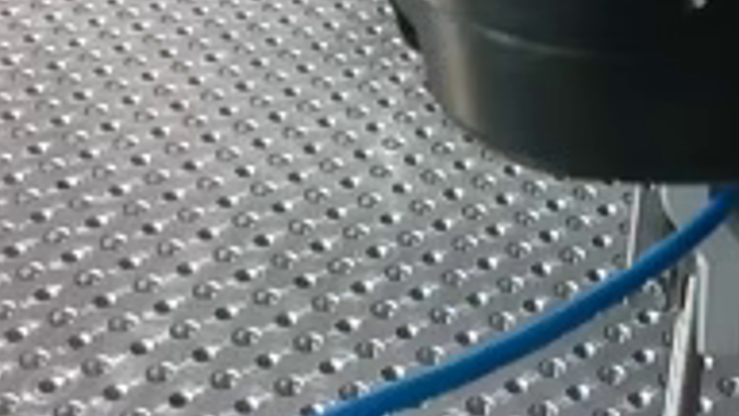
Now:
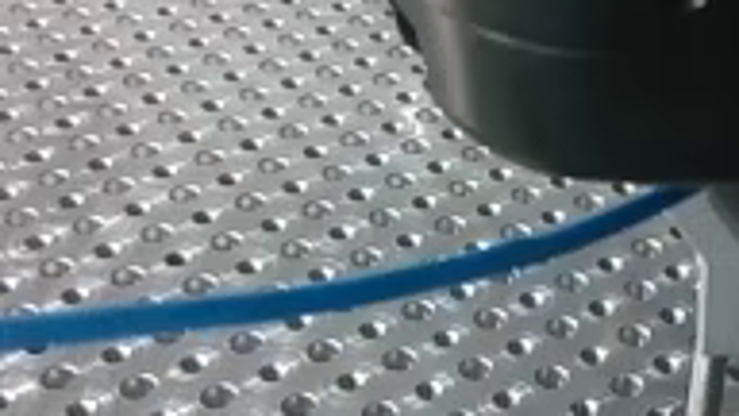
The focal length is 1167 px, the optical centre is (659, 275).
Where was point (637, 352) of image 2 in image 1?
out of view
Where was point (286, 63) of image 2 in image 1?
[275, 186]
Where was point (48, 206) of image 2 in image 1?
[57, 347]
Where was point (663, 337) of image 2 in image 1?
out of view
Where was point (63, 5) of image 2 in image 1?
[62, 129]
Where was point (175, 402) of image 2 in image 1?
out of view
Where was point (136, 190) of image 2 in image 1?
[139, 328]
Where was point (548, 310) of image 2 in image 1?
out of view
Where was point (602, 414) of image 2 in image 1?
out of view
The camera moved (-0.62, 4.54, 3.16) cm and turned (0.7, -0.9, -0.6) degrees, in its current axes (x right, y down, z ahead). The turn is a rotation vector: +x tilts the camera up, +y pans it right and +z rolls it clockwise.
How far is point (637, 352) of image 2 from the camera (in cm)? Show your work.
Match in image 1: out of view, so can't triangulate
Depth: about 31.5 cm
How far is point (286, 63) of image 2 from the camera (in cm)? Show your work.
Match in image 1: (275, 186)
Lens distortion: small
With the camera's turn undone = (275, 186) rotated by (-0.7, 0.9, 0.6) degrees = (296, 197)
Shift in y = 197 - 63 = 134 px
Pixels from centre = 197 - 275 = -78 px
Depth = (focal length * move down - pixels from centre * move ahead) / shift = (1167 * 4.54 - (-78) * 3.16) / 134 = (5298.18 - (-246.48)) / 134 = 5544.66 / 134 = 41.4 cm
